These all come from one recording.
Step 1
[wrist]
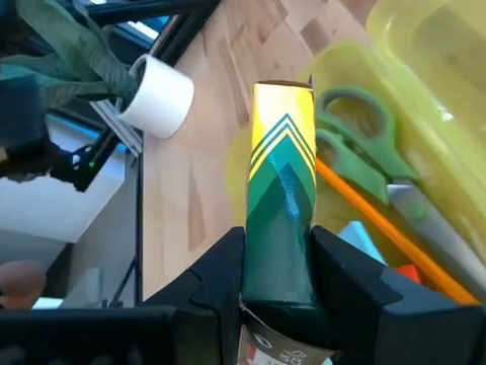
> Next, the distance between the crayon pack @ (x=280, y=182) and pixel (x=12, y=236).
364.5 cm.
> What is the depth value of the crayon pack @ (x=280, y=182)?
10.0 cm.
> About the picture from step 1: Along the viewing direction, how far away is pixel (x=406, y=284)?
6.5 cm.
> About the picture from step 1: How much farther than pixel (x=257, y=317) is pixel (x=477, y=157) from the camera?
8.3 cm.
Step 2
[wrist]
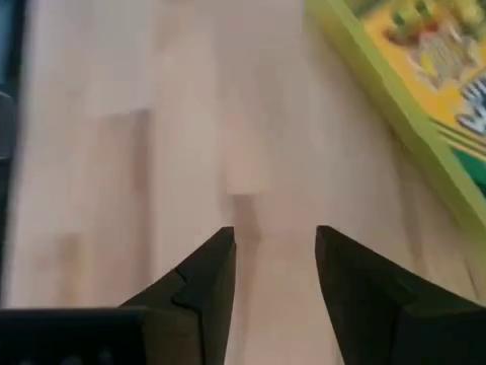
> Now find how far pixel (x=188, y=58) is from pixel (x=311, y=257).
13.0 cm.
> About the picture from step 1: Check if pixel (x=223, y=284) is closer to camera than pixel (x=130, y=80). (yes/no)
Yes.
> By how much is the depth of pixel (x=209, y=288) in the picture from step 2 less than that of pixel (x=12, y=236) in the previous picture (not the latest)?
295.7 cm.
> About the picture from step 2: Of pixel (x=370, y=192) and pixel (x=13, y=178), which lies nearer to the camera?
Pixel (x=370, y=192).
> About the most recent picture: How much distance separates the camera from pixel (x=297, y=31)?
17.6 cm.
